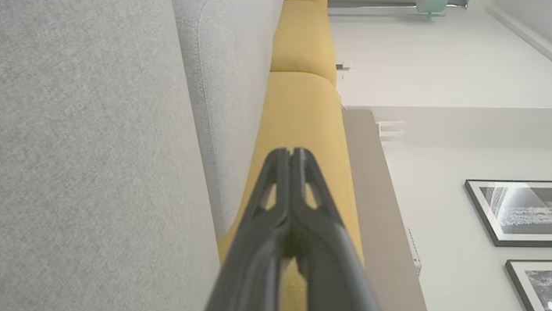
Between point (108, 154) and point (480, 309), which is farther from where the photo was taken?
point (480, 309)

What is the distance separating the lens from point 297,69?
73.08 inches

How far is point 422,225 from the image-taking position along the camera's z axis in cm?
178.7

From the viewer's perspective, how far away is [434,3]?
10.811 ft

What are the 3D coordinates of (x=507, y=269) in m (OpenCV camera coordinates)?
(0.951, 0.472, 1.558)

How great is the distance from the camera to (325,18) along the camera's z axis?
8.462ft

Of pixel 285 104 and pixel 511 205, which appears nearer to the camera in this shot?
pixel 285 104

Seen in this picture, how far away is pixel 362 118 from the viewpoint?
2.069 meters

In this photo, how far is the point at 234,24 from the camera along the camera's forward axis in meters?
0.783

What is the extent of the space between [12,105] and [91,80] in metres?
0.062

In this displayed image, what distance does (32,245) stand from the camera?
0.184 metres

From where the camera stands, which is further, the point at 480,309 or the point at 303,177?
the point at 480,309

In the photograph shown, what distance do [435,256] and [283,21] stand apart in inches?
62.38

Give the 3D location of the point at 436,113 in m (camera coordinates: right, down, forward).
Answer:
(0.933, -0.242, 2.169)

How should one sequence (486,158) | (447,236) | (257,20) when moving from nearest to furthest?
(257,20), (447,236), (486,158)

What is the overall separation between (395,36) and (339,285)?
3.328 meters

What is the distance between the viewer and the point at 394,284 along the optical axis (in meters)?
1.227

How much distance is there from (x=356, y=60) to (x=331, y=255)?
109.08 inches

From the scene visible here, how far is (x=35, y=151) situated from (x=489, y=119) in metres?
2.415

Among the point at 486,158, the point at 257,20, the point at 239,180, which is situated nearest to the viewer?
the point at 239,180

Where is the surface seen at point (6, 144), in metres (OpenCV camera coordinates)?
(-0.116, -0.005, 0.165)

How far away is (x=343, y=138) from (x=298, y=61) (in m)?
0.590

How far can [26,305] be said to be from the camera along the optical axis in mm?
184
